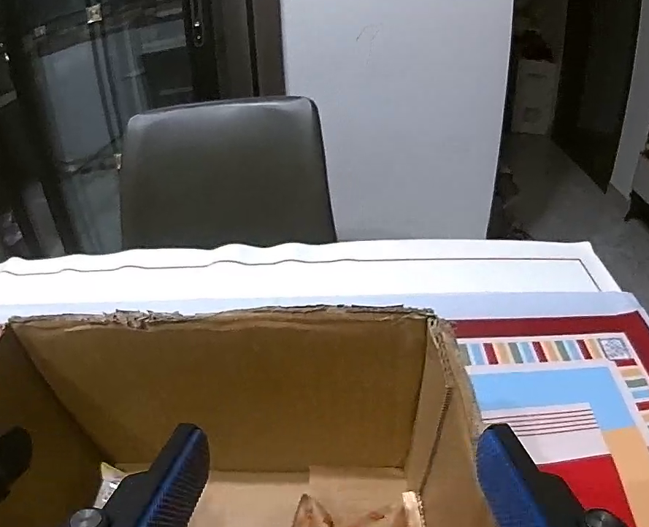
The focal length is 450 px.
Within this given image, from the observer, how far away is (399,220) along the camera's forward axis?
132.8 cm

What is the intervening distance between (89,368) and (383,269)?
13.09 inches

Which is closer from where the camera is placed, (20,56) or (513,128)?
(20,56)

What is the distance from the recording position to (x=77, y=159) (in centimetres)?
138.2

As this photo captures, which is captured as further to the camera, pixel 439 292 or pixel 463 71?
pixel 463 71

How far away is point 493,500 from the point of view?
0.093m

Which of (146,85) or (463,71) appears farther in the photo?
(146,85)

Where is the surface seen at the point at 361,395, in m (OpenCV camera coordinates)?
(0.019, 0.068, 0.226)

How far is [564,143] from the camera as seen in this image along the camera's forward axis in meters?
2.832

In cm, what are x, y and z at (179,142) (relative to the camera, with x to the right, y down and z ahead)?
(-25.4, -21.5, 74.4)

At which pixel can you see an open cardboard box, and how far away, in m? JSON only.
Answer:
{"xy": [227, 379], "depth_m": 0.219}

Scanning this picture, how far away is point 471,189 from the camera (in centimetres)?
126.0

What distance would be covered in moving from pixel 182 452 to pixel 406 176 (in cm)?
121.8

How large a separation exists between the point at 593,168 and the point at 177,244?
103.40 inches

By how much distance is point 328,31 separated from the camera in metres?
1.028

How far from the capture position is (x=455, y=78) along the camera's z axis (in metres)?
1.078

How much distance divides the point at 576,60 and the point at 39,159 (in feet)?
10.232

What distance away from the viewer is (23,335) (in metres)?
0.205
